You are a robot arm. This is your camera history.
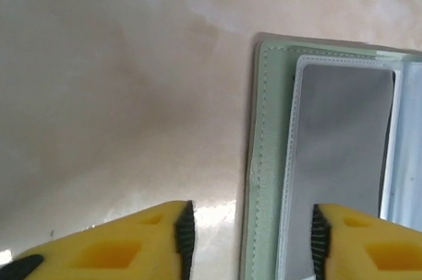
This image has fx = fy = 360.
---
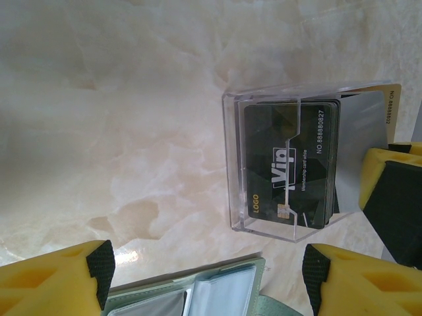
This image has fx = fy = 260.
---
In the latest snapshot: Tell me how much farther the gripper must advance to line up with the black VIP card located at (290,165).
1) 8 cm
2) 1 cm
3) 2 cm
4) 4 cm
1)
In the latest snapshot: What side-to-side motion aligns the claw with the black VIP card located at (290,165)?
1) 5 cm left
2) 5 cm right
2)
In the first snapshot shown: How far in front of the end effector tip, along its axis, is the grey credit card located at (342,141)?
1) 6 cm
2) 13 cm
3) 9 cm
1)
